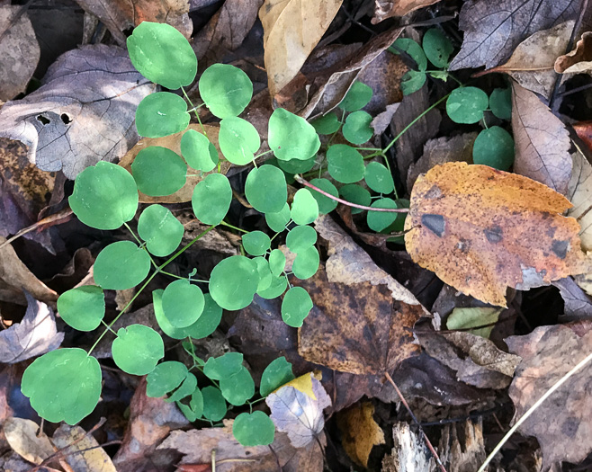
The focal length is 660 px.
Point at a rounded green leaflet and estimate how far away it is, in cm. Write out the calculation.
Location: (63, 385)
Edge pixels: (22, 394), (101, 377)
Size in pixels = √((101 − 22)² + (394 − 377)²) = 81 px
Real size ≈ 2.6 cm
Depth = focal length × real size ÷ size in pixels = 660 × 2.6 ÷ 81 = 21.2 cm
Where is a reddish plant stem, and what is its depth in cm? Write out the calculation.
Location: (345, 201)
Edge pixels: (294, 179), (408, 212)
Size in pixels = √((408 − 294)² + (212 − 179)²) = 119 px
Real size ≈ 4.2 cm
Depth = focal length × real size ÷ size in pixels = 660 × 4.2 ÷ 119 = 23.3 cm
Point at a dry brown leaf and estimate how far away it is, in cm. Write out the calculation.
Location: (491, 230)
Edge pixels: (410, 209), (588, 264)
Size in pixels = √((588 − 410)² + (264 − 209)²) = 186 px
Real size ≈ 6.8 cm
Depth = focal length × real size ÷ size in pixels = 660 × 6.8 ÷ 186 = 24.1 cm
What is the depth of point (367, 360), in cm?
25.5
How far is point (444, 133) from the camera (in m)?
0.26
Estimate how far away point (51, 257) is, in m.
0.25
